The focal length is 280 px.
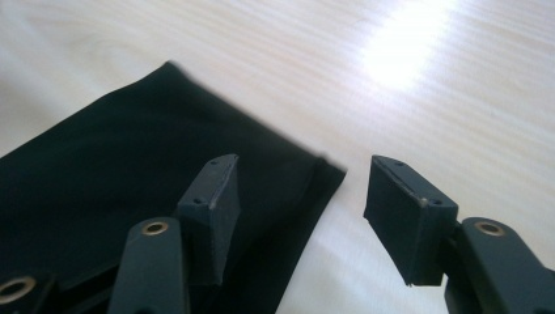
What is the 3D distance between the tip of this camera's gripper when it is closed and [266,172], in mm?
65

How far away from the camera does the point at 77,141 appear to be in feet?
0.591

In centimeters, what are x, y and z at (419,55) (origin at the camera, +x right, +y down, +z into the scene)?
(11.8, -8.4, 23.2)

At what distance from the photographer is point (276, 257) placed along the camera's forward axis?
0.151 metres

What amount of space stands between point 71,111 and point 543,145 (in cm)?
32.6

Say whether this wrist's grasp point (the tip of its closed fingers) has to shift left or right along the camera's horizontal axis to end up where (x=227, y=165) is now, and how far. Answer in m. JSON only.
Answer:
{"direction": "left", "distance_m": 0.025}

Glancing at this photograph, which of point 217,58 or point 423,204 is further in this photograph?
point 217,58

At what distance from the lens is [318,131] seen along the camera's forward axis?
192 mm

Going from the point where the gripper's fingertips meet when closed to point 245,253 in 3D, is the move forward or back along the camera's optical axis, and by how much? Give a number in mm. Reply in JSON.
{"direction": "forward", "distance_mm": 34}

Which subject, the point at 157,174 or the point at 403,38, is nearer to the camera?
the point at 157,174

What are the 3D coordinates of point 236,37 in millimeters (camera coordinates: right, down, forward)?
(-34, -102, 239)

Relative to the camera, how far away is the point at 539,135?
0.195m

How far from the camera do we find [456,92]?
213 millimetres

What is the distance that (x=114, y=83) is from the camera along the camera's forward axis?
0.211 meters

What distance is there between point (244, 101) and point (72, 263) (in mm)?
137

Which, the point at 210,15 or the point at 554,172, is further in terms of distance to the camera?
the point at 210,15

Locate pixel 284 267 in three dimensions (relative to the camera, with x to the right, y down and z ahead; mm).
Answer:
(4, 58, 149)

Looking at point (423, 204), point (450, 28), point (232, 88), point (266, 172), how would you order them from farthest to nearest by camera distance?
point (450, 28) → point (232, 88) → point (266, 172) → point (423, 204)

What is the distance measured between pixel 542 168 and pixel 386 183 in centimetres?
16.7

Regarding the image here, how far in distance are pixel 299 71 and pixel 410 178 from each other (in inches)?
6.16

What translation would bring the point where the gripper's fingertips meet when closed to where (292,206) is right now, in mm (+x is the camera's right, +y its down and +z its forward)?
(0, 20, 52)

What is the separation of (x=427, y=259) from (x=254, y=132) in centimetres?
13.6

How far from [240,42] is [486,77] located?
198mm

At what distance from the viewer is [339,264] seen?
15.1 cm

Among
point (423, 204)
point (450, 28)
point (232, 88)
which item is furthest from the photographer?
point (450, 28)

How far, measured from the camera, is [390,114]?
0.201 metres

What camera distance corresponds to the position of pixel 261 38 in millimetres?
238
